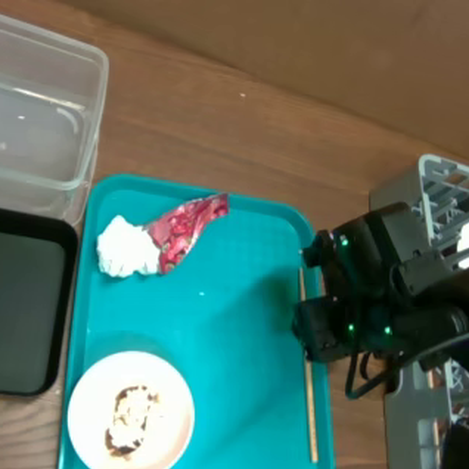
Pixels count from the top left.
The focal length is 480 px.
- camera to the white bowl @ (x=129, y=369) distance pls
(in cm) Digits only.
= 48.3
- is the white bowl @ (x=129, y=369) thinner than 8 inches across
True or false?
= True
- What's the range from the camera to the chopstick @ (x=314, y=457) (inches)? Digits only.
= 21.9
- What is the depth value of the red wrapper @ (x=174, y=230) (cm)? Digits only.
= 57.1
